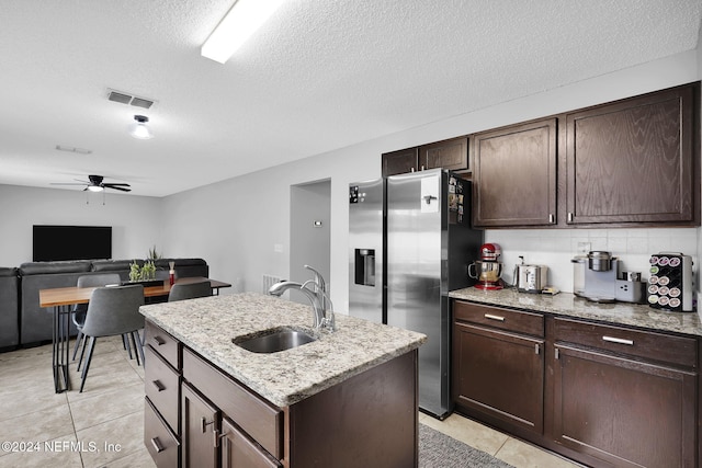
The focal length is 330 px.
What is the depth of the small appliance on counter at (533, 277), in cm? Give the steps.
Edge pixels: (522, 256), (522, 292)
Physical size ≈ 27.0 cm
Size in the image = 292 − 256 = 36 px
Distance = focal length × physical size ÷ size in the image = 330 × 27.0 ÷ 36 = 247.5 cm
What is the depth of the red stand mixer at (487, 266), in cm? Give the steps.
Edge pixels: (485, 242), (485, 289)
Physical size ≈ 37.1 cm
Size in the image = 289 − 242 = 47 px
Distance = focal length × physical size ÷ size in the image = 330 × 37.1 ÷ 47 = 260.5 cm
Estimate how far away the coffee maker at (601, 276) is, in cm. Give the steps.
Edge pixels: (601, 251), (601, 301)
Physical size ≈ 32.5 cm
Size in the image = 301 − 251 = 50 px
Distance = focal length × physical size ÷ size in the image = 330 × 32.5 ÷ 50 = 214.5 cm
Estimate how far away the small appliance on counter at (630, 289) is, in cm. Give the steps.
Edge pixels: (631, 271), (631, 303)
Physical size ≈ 19.9 cm
Size in the image = 303 − 271 = 32 px
Distance = focal length × physical size ÷ size in the image = 330 × 19.9 ÷ 32 = 205.2 cm
